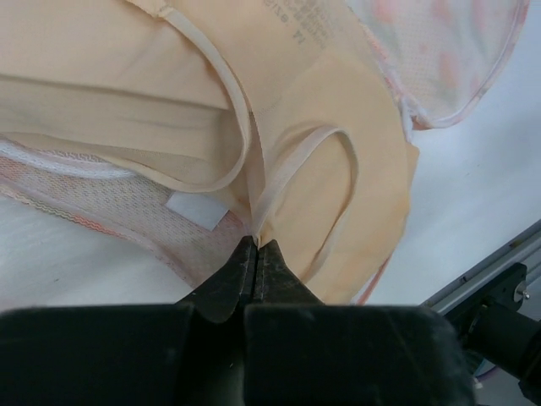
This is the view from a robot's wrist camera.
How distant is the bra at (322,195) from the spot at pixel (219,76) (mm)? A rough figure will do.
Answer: Around 77 millimetres.
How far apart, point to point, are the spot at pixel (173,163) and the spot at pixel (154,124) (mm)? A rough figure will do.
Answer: It comes to 19 millimetres.
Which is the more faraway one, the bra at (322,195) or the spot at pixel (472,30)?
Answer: That's the spot at pixel (472,30).
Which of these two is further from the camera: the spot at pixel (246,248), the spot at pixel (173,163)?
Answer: The spot at pixel (173,163), by depth.
